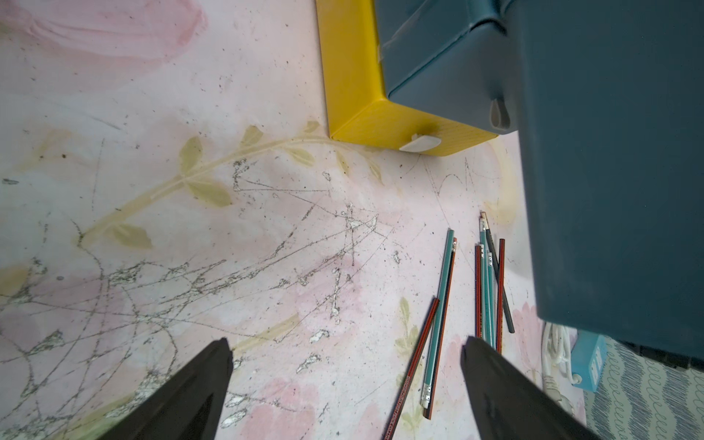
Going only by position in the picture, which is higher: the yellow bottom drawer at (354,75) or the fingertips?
the yellow bottom drawer at (354,75)

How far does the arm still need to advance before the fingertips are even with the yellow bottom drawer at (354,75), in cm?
15.6

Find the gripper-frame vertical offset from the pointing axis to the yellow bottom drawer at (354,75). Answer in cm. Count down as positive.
-9.1

